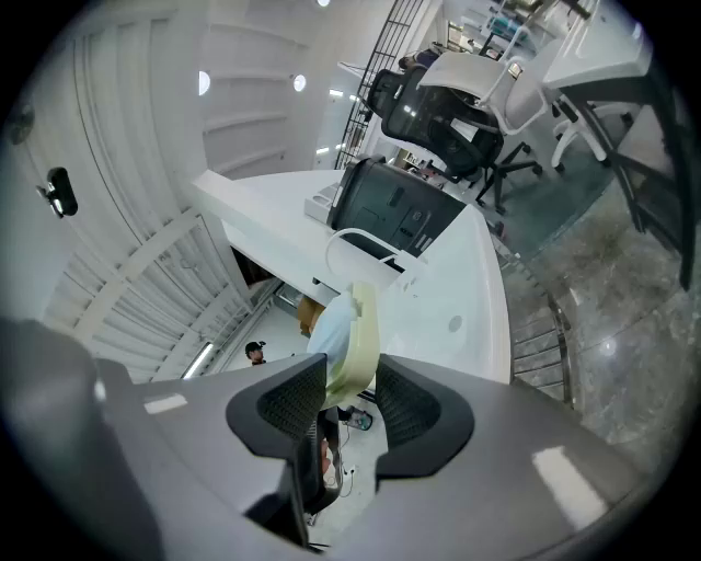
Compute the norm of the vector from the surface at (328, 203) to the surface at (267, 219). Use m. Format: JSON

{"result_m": 1.52}

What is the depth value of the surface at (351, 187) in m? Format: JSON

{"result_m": 0.91}

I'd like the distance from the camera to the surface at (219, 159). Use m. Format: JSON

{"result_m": 2.96}

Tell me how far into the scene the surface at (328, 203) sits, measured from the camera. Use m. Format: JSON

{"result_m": 2.30}

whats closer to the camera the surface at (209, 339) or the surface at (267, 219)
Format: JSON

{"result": "surface at (267, 219)"}

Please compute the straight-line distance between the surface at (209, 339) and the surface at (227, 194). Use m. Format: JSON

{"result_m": 3.15}

